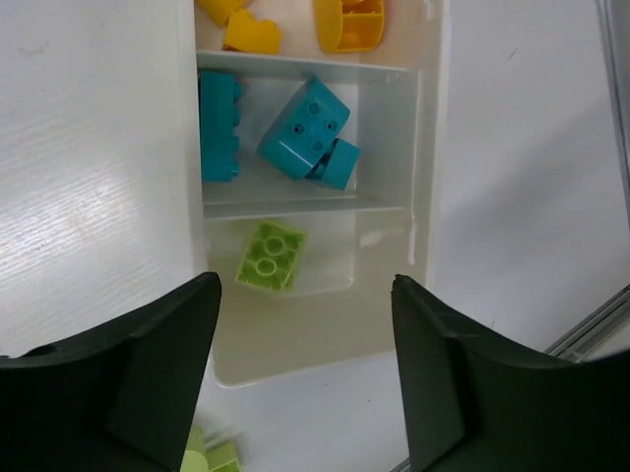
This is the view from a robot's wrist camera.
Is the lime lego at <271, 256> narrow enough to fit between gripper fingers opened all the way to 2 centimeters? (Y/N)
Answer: N
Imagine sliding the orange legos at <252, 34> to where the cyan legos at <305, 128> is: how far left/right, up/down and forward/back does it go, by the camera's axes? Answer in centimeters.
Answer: Right: 3.1 centimeters, then down: 5.2 centimeters, then forward: 1.2 centimeters
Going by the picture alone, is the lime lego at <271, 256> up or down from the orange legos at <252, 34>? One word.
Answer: Down
